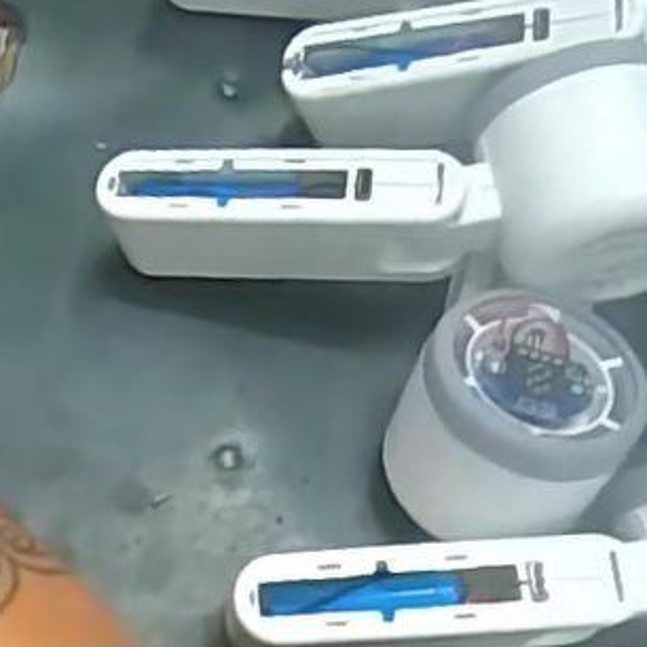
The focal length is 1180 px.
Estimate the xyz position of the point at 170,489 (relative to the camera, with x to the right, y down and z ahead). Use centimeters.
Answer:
(-4.5, 4.8, 34.1)

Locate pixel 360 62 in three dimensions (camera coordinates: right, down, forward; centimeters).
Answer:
(1.0, -7.8, 36.3)

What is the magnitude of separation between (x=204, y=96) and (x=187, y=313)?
81 mm

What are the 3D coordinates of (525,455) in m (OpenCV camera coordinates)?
(0.049, 0.033, 0.299)

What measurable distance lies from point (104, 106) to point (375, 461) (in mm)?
145

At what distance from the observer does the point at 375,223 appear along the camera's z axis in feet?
1.072

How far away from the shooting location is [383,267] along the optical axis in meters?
0.350

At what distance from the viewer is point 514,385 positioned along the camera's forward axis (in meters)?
0.318

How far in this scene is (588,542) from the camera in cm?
31.2

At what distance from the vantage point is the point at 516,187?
0.327 meters

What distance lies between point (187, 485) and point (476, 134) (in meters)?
0.129

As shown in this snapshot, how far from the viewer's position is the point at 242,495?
346 mm

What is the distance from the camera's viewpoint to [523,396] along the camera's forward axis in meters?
0.316

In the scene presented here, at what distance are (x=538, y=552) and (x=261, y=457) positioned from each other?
0.086 metres

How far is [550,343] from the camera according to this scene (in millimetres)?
330

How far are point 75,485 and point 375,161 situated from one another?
0.125m

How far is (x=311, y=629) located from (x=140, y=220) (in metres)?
0.122

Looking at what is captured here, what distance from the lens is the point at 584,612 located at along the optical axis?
304mm
